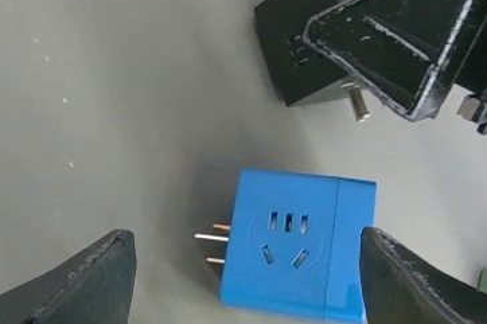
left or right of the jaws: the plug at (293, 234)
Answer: right
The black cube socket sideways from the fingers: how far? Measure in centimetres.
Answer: 3.1 centimetres right
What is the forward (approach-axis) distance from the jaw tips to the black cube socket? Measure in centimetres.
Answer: 13.6 centimetres
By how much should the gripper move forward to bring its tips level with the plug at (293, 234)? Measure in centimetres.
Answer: 3.9 centimetres
